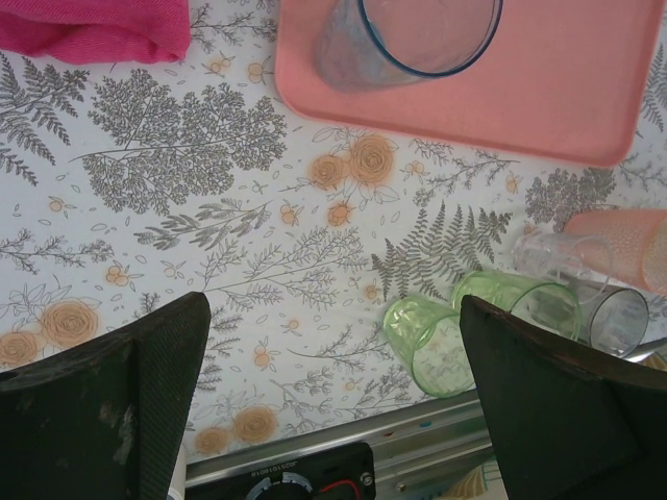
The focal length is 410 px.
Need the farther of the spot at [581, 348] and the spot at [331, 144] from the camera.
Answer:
the spot at [331, 144]
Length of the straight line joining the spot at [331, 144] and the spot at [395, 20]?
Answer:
approximately 11.4 cm
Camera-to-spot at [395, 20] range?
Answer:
approximately 33.6 cm
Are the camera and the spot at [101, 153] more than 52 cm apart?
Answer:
nope
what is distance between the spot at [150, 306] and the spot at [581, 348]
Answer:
approximately 31.8 cm
